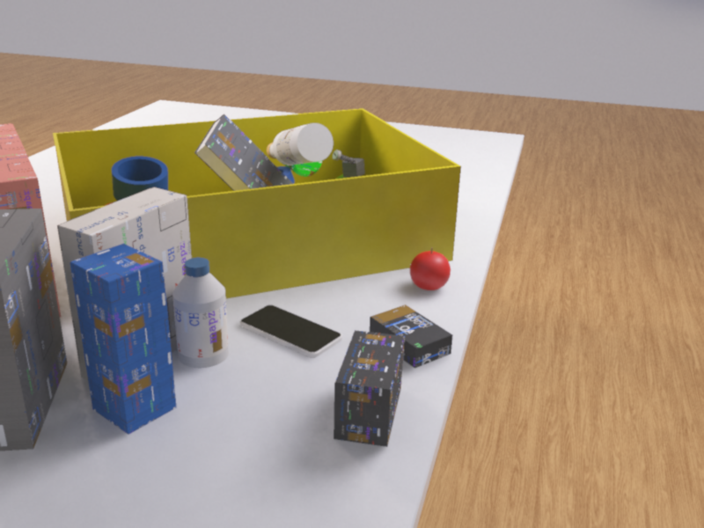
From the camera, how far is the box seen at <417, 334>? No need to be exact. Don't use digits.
Nine hundred eighty-nine millimetres.

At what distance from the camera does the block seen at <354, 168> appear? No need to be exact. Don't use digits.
One thousand four hundred eighteen millimetres.

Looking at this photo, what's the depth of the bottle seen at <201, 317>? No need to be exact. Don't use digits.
Nine hundred thirty millimetres.

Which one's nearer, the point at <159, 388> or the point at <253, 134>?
The point at <159, 388>.

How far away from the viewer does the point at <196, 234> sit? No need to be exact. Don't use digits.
One thousand seventy-one millimetres.

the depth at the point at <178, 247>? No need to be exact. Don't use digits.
Nine hundred fifty-two millimetres.

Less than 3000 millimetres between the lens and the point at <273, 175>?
Yep.

